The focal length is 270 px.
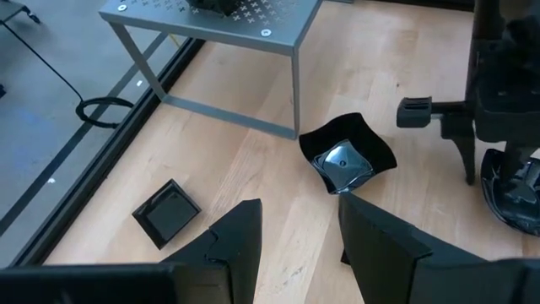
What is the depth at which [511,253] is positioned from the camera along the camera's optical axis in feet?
0.89

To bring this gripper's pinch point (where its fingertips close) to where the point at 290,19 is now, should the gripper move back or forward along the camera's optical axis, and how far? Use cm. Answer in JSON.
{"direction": "forward", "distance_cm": 14.2}

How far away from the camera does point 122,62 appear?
1803 millimetres

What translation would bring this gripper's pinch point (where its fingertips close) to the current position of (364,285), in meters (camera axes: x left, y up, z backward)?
(-0.018, -0.020, 0.027)

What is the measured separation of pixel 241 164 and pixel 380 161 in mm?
170

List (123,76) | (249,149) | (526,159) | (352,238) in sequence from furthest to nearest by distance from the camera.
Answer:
(123,76) → (249,149) → (526,159) → (352,238)

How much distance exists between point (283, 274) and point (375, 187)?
14.6 centimetres

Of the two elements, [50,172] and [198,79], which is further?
[50,172]

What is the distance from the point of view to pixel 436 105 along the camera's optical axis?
0.29 metres

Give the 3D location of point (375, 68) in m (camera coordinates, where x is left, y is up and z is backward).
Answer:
(-0.158, 0.131, -0.413)

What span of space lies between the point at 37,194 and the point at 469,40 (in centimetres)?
180.7

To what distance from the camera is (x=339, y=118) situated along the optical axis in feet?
1.10

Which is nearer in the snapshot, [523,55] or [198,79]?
[523,55]

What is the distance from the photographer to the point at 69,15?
2.18m

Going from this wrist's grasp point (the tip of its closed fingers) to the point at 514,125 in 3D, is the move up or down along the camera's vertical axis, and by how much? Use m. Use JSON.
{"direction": "up", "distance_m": 0.041}

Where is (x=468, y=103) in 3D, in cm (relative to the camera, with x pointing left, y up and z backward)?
(-19.4, 5.1, -26.6)

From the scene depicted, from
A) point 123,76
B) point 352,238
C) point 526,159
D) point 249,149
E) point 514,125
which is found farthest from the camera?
point 123,76

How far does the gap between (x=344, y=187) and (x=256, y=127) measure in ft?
0.48

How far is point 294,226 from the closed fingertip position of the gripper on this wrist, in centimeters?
21.1

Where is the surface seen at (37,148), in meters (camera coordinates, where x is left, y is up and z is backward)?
(1.320, 0.037, -1.520)

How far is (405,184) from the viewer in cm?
31.9

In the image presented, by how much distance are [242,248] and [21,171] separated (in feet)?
6.34

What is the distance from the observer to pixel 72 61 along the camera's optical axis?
1881 mm

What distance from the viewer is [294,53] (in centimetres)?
24.1

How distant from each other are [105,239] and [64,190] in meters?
1.33

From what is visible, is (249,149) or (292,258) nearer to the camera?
(292,258)

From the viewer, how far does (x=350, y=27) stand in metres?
0.47
